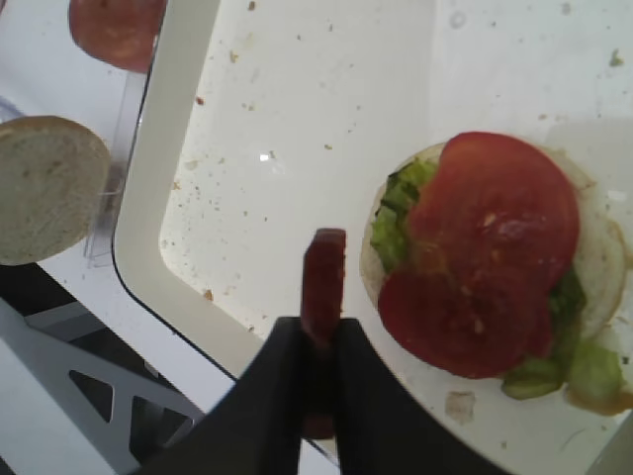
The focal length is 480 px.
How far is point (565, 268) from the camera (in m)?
0.151
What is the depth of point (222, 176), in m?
0.250
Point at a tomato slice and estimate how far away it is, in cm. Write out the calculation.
Location: (471, 329)
Edges: (383, 322), (537, 324)
Apparent size = √((537 - 383)² + (324 - 322)²) = 154 px
True size ≈ 5.5 cm
Depth = focal length · true size / apparent size = 480 · 5.5 / 154 = 17.1 cm
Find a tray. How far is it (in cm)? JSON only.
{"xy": [275, 128], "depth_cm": 22.8}
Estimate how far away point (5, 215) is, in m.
0.246
